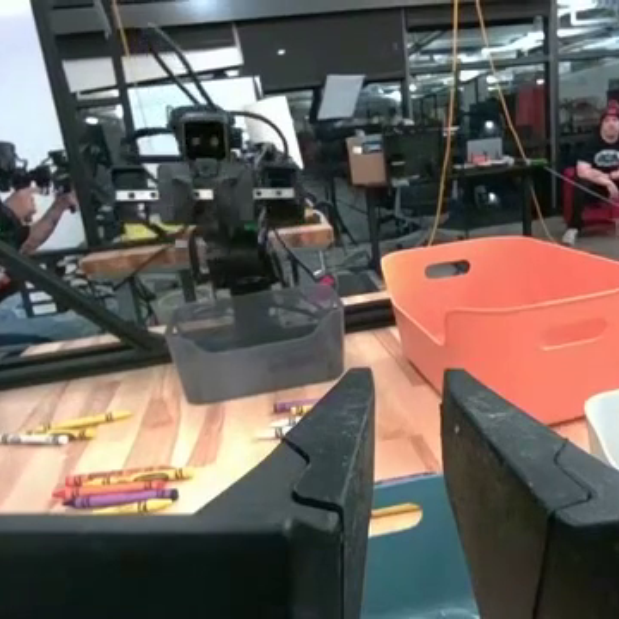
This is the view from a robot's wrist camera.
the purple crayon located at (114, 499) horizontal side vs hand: left
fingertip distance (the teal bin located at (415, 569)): 22.2 cm
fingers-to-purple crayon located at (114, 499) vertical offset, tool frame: down 23.7 cm
